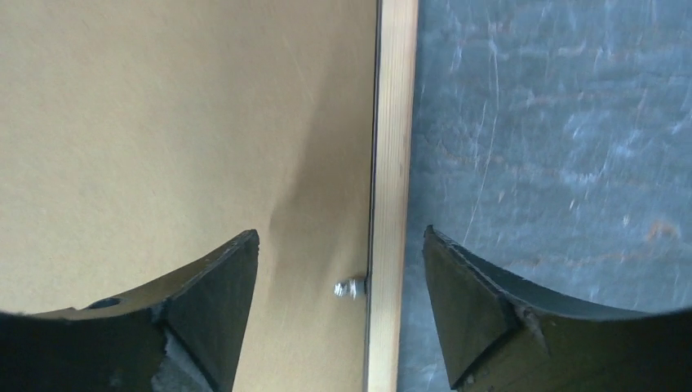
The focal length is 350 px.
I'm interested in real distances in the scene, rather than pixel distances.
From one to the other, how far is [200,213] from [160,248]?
0.092 feet

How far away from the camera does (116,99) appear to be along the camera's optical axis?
6.31 inches

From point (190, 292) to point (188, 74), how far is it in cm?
11.6

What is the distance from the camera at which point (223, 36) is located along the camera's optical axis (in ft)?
0.518

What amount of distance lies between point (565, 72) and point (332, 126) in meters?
0.116

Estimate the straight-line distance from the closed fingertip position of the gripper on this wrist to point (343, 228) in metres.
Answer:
0.031

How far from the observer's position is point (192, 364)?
84 millimetres

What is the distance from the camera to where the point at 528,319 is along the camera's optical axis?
0.065m

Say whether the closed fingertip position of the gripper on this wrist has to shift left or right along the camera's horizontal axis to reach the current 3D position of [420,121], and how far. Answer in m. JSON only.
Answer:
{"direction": "right", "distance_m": 0.039}

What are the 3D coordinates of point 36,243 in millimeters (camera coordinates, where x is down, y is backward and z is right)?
(23, -172, -152)

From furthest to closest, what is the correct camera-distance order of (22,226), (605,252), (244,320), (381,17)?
(605,252)
(22,226)
(381,17)
(244,320)

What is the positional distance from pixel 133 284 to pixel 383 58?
6.50 inches

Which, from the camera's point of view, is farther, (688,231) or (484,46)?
(688,231)

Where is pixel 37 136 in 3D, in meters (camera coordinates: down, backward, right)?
(-0.028, -0.161, -0.141)

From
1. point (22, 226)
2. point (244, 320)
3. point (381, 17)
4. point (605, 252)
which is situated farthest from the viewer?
point (605, 252)

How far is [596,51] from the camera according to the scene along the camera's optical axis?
0.169 metres

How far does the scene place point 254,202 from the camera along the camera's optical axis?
17.5cm

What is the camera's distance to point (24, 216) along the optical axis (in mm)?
169

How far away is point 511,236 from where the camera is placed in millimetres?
186

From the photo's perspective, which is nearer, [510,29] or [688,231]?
[510,29]

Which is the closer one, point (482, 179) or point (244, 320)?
point (244, 320)

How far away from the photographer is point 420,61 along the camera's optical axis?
0.542ft

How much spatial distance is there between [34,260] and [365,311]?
0.170 metres

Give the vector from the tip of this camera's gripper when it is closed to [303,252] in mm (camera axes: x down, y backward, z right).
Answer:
(12, -32, -19)

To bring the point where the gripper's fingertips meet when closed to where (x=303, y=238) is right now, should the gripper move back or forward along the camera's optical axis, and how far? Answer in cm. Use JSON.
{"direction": "forward", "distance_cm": 3.1}

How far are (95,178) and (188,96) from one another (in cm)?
6.0

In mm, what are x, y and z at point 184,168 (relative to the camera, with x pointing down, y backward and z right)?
(-14, -169, -77)
